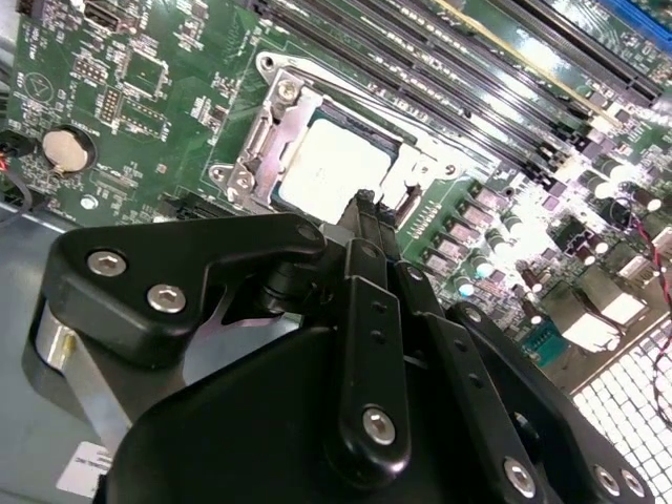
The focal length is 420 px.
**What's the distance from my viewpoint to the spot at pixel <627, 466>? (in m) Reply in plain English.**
Its depth is about 0.084 m.

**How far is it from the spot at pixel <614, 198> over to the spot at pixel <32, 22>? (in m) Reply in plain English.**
I get 0.270 m.

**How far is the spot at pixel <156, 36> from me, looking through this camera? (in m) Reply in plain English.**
0.170 m.

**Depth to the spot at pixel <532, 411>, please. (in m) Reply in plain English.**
Approximately 0.094 m.

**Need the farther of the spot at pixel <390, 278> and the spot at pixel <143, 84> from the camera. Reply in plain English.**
The spot at pixel <143, 84> is further away.

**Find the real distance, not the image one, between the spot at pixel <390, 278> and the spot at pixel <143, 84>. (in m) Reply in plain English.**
~0.140 m

